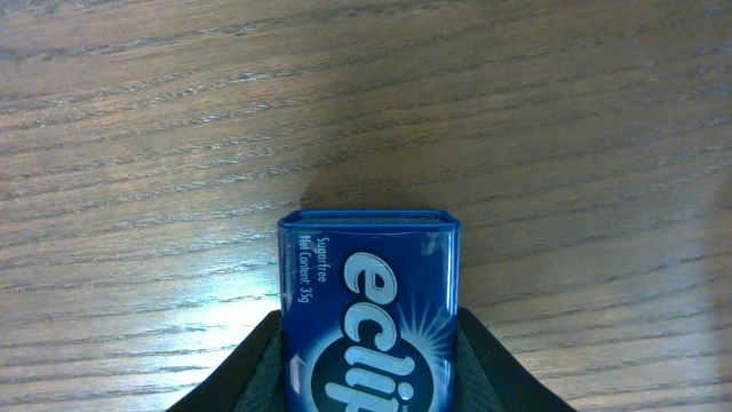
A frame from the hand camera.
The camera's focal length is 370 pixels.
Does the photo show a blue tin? yes
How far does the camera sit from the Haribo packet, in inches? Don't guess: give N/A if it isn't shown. N/A
